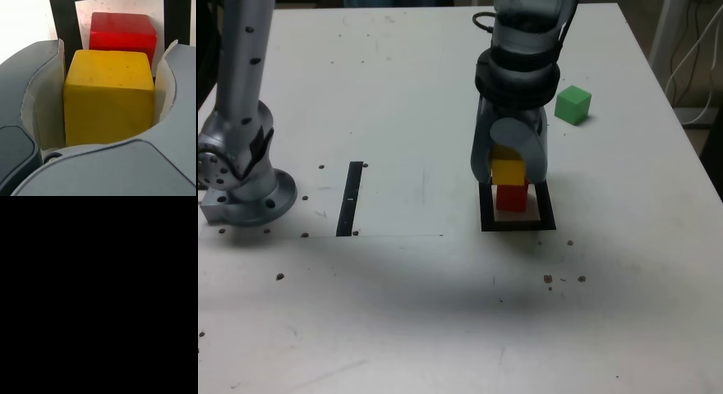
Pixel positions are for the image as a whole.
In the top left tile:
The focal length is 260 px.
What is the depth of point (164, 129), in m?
0.07
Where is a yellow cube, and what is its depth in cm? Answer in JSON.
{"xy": [108, 96], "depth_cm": 11.3}
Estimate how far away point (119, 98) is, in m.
0.11
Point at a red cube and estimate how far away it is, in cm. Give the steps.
Location: (123, 32)
Endpoints: (89, 28), (157, 42)
Apparent size = sqrt((157 - 89)**2 + (42 - 28)**2) = 69 px
True size ~ 4.1 cm
Depth = focal length * true size / apparent size = 260 * 4.1 / 69 = 15.4 cm
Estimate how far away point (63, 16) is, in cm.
19.3
